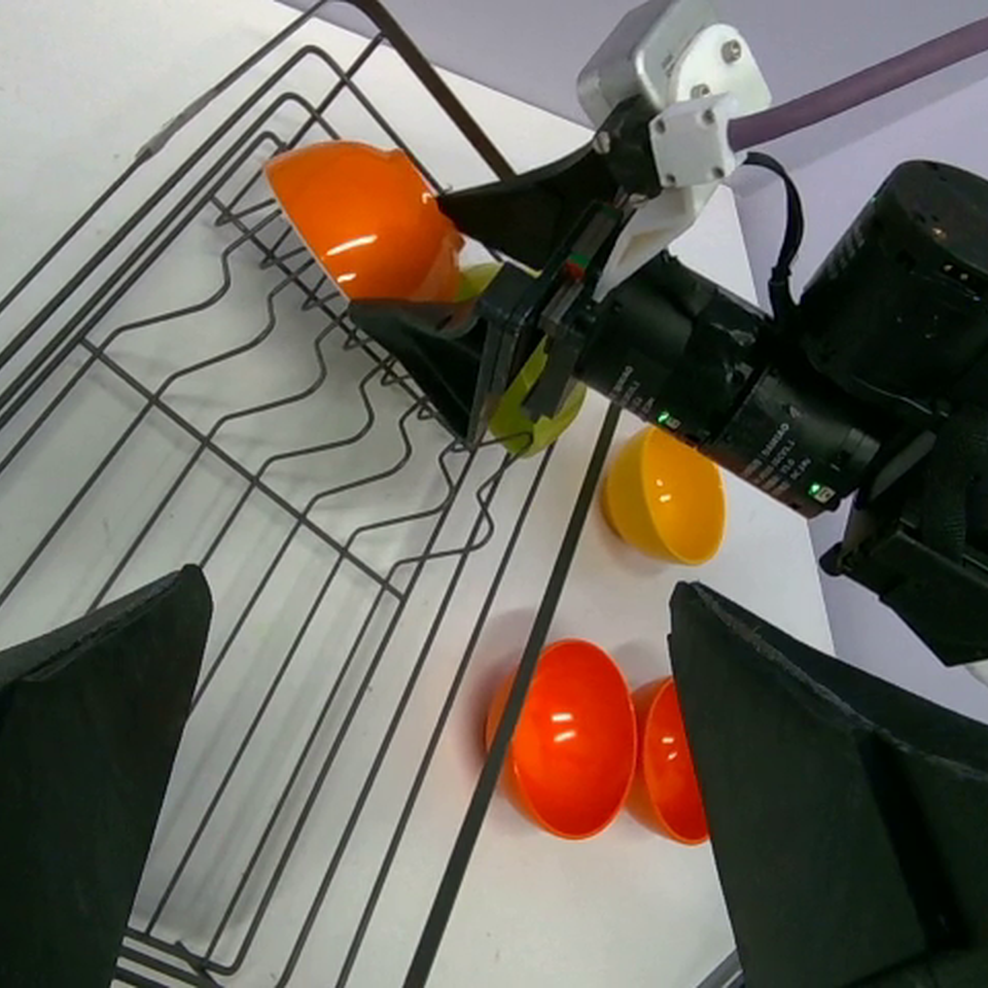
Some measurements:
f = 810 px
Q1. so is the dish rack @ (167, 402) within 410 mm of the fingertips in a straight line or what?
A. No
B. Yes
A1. B

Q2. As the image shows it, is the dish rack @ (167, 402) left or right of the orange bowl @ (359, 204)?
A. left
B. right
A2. A

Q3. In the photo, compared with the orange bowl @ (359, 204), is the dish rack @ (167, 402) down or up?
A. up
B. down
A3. B

